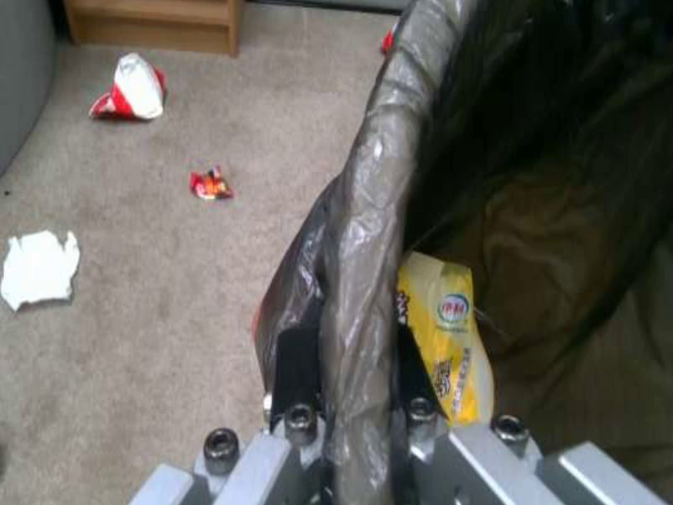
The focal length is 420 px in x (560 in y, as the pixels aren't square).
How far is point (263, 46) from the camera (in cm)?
102.6
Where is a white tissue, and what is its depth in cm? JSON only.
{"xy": [40, 268], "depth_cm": 56.6}
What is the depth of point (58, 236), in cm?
61.1
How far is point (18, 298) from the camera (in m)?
0.544
